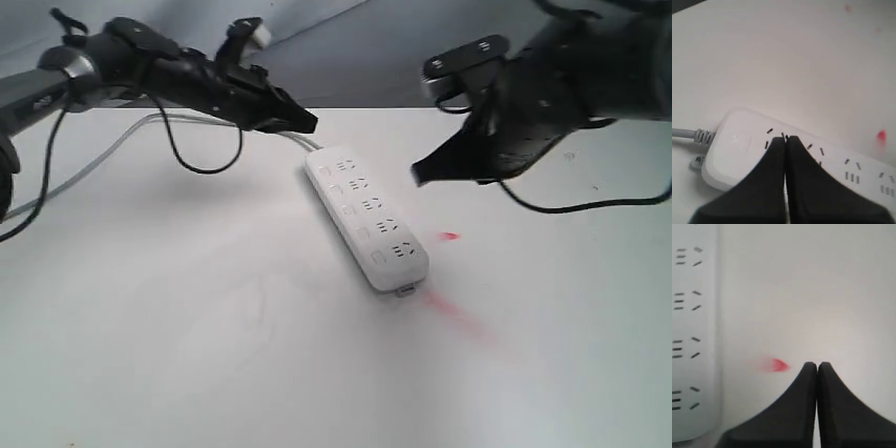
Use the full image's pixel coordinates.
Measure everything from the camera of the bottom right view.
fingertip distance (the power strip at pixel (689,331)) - 14.5 cm
